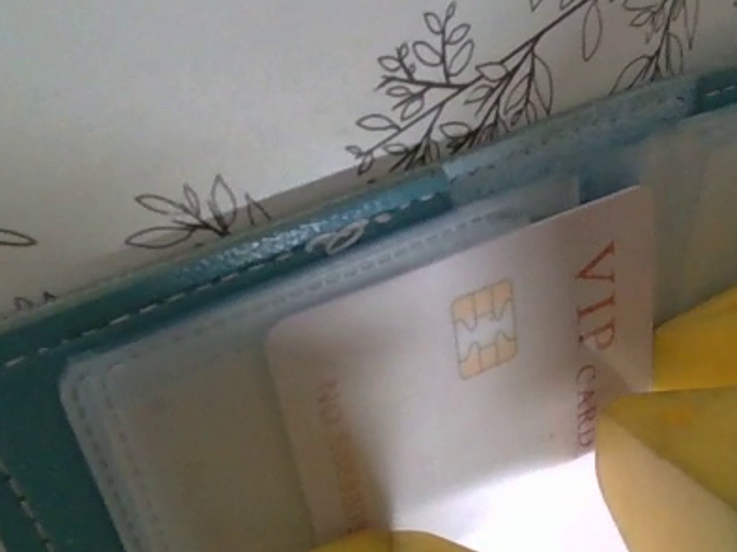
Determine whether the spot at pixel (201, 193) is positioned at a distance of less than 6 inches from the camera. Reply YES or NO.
YES

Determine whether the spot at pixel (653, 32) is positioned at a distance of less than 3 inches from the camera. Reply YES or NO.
NO

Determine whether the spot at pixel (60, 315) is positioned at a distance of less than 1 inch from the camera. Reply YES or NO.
NO

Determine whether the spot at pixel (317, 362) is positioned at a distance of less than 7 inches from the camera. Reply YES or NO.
YES

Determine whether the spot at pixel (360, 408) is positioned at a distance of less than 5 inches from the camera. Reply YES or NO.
YES

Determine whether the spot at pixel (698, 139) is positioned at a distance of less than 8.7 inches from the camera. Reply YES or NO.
YES

